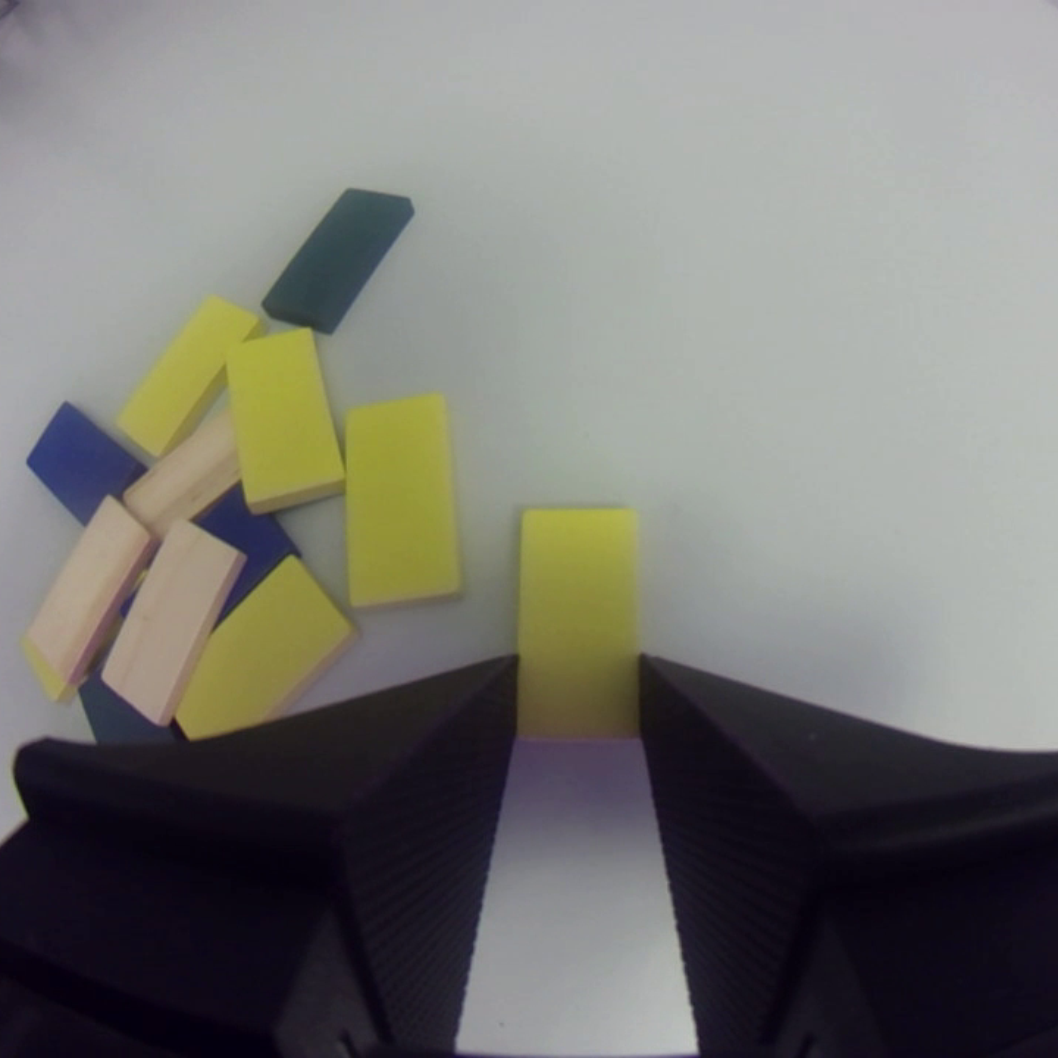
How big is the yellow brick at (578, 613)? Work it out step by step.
Real size ≈ 4.1 cm
Opposite edges: (578, 510), (578, 736)
Apparent size = 736 - 510 = 226 px
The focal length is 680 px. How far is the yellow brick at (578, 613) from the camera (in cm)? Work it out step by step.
Distance from the camera = focal length × real size / apparent size = 680 × 4.1 / 226 = 12.3 cm
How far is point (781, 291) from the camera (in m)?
0.145
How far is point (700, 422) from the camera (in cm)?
13.4
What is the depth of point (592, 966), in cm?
9.8
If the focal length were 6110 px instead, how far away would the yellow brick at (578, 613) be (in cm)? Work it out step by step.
Distance from the camera = focal length × real size / apparent size = 6110 × 4.1 / 226 = 110.8 cm
